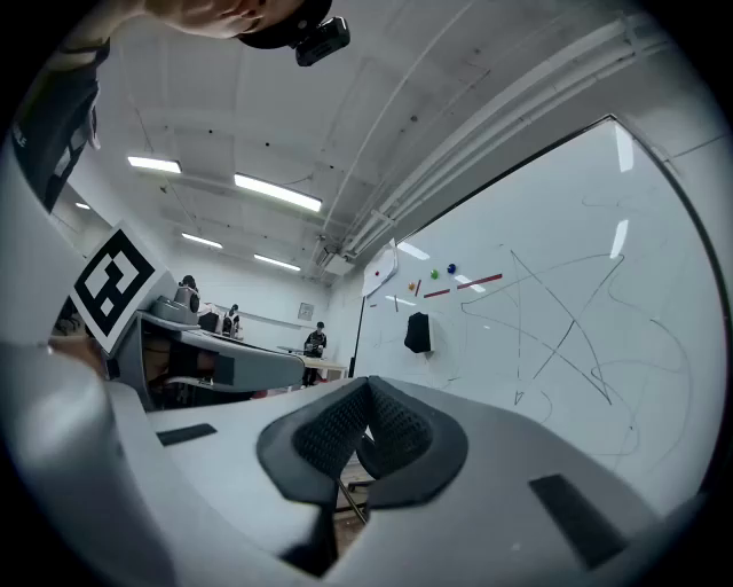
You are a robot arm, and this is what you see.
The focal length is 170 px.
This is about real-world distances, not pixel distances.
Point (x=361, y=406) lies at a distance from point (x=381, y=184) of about 2.73 meters.
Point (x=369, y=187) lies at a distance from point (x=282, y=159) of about 1.48 meters.
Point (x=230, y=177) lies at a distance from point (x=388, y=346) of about 3.98 meters.
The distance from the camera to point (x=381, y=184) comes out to 2.27 meters.
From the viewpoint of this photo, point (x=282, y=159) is 2.17 meters away.
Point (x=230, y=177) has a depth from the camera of 2.38 meters.
